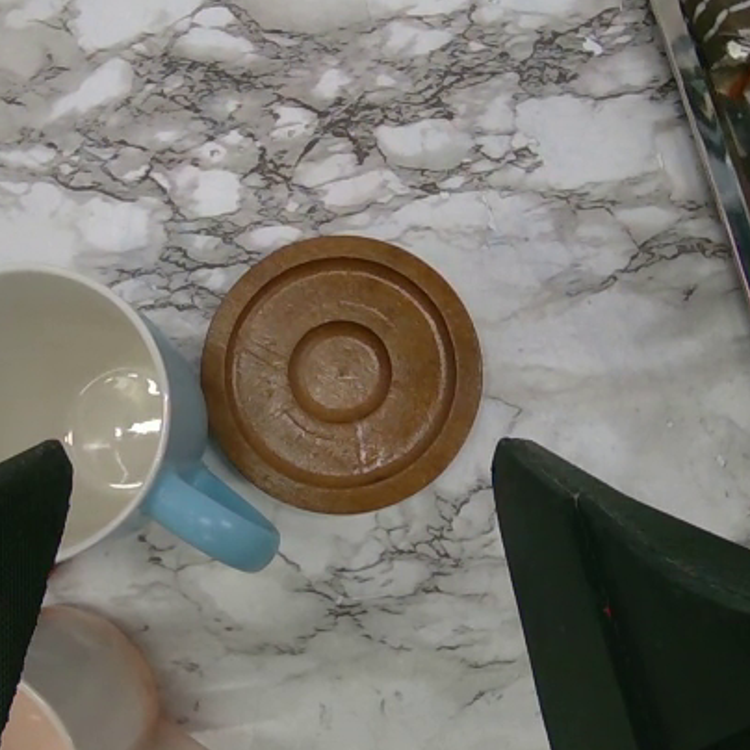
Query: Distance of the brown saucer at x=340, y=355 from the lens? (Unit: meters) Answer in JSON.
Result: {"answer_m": 0.29}
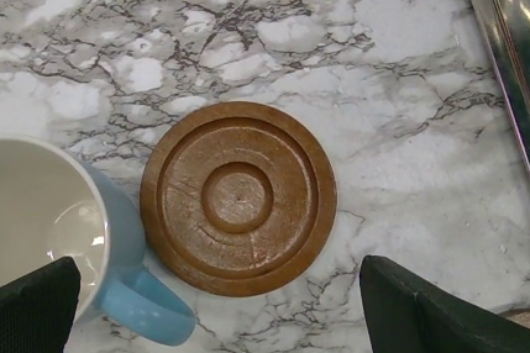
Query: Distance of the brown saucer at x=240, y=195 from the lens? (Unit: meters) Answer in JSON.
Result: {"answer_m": 0.27}
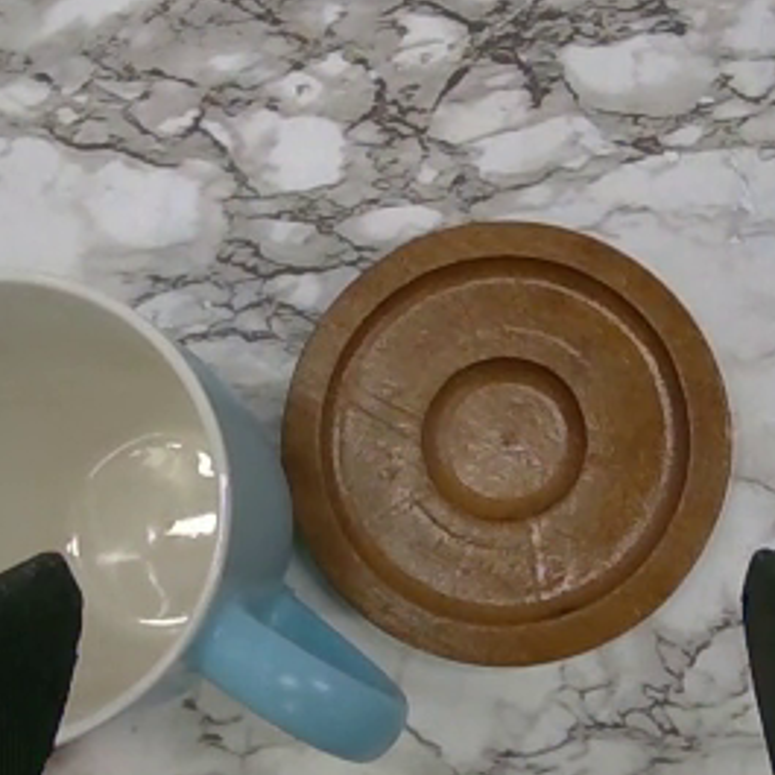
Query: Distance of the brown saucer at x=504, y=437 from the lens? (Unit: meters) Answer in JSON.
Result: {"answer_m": 0.28}
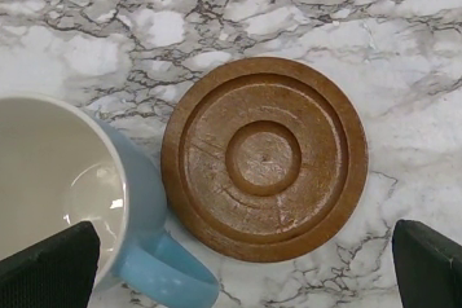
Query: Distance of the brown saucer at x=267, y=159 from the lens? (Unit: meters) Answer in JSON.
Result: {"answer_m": 0.27}
